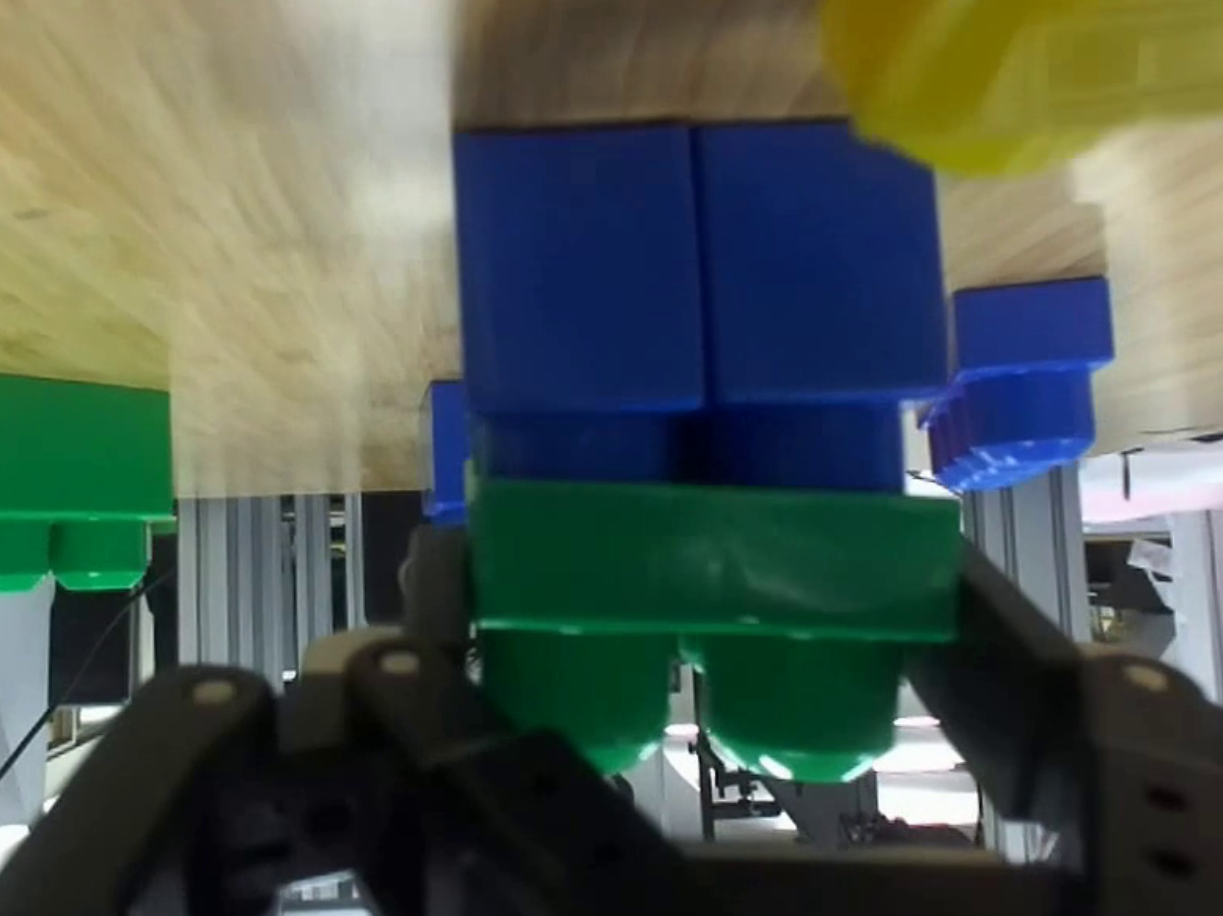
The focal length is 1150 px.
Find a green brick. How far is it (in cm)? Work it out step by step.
Position in the image: (714, 560)
Edges: (477, 621), (942, 641)
Size in pixels = √((942 - 477)² + (641 - 621)²) = 465 px
Real size ≈ 5.7 cm
Depth = focal length × real size / size in pixels = 1150 × 5.7 / 465 = 14.1 cm
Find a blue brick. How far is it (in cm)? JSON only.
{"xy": [698, 267], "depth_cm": 14.4}
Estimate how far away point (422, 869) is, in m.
0.11
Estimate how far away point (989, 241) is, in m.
0.21
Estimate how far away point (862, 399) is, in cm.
14.3
